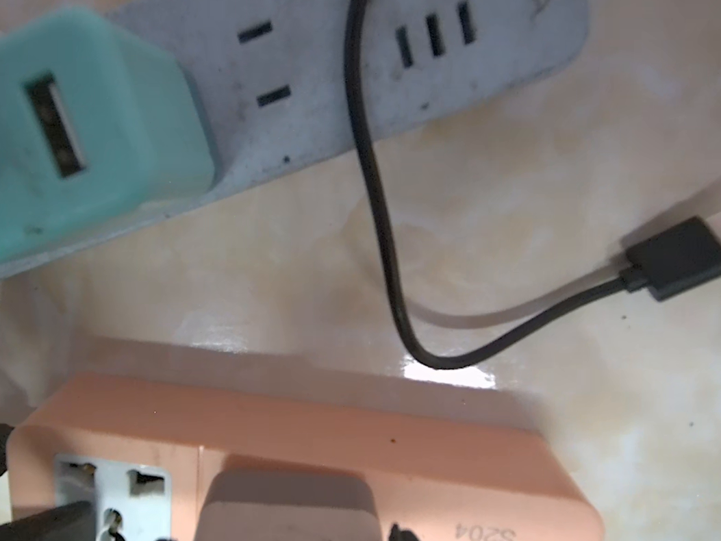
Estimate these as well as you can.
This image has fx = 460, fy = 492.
<question>Report the depth value at the point at 558,253. No need to be exact.</question>
<answer>The point at 558,253 sits about 14 centimetres away.</answer>
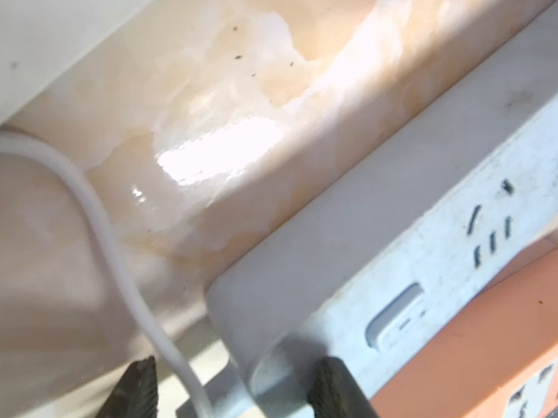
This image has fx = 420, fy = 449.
<question>Report the depth value at the point at 141,387. No need to be exact.</question>
<answer>The point at 141,387 sits about 9 centimetres away.</answer>
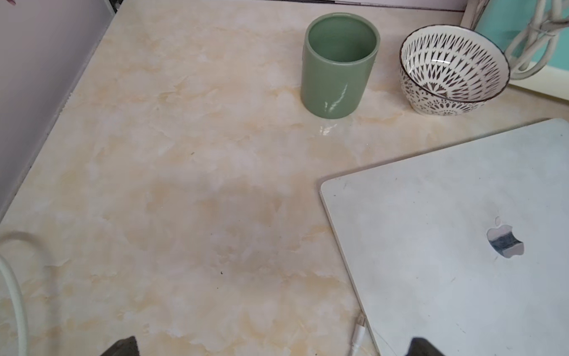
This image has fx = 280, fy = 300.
<question>Report the depth value at the point at 297,25. No need to be exact.</question>
<answer>The point at 297,25 sits about 45 centimetres away.</answer>
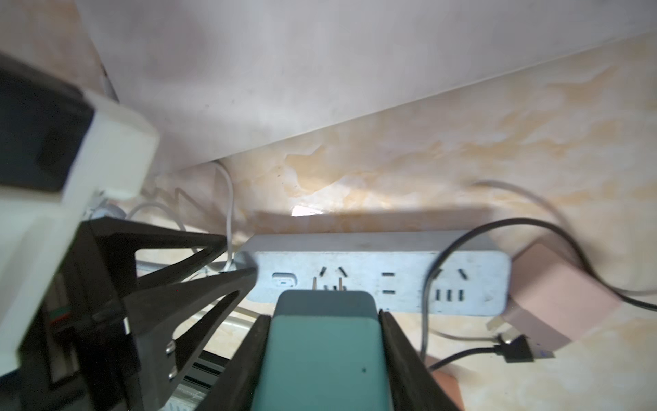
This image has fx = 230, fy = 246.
<question>Report the depth value at the point at 260,33. No need to be exact.</question>
<answer>The point at 260,33 sits about 13 centimetres away.</answer>
